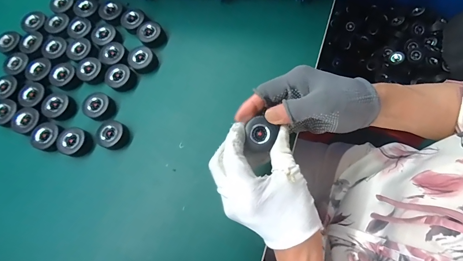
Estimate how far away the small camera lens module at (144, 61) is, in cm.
41.1
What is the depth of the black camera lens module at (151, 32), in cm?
42.4
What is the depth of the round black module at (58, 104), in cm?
39.1
